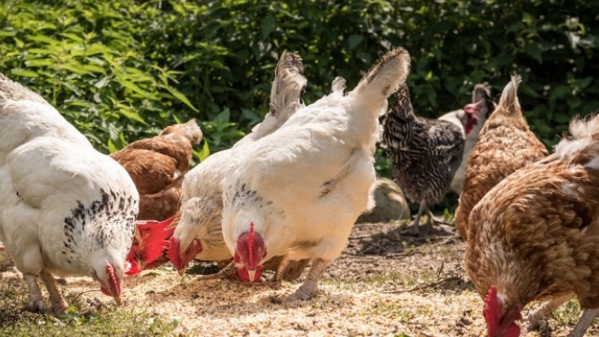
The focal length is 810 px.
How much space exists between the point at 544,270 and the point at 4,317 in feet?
9.83

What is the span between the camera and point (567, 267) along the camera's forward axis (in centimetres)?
419

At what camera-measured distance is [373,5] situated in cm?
1005

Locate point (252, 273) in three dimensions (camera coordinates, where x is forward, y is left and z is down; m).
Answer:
(4.99, 0.29, 0.65)

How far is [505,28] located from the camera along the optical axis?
10.2 meters

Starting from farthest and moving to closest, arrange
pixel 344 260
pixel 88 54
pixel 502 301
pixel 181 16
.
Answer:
pixel 181 16, pixel 88 54, pixel 344 260, pixel 502 301

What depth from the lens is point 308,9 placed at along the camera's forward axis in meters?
9.86

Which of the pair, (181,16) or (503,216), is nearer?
(503,216)

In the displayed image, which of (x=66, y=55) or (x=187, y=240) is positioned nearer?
(x=187, y=240)

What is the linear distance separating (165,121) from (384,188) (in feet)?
8.28

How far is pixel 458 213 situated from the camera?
5.87 metres

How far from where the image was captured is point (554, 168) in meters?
4.55

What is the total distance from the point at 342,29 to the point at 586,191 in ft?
20.2

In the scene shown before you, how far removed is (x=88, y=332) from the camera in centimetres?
395

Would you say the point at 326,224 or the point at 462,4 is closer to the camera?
the point at 326,224

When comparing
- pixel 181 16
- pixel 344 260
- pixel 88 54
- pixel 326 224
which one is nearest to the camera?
pixel 326 224

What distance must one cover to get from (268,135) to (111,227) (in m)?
1.65

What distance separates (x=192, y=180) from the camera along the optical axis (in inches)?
231

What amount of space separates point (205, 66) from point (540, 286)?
243 inches

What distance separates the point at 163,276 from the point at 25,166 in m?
1.62

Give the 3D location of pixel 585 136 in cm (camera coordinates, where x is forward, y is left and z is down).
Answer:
(463, -164, -19)

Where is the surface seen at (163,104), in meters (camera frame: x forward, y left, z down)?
(8.83, 1.49, -0.70)

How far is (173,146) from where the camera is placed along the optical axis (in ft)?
22.5
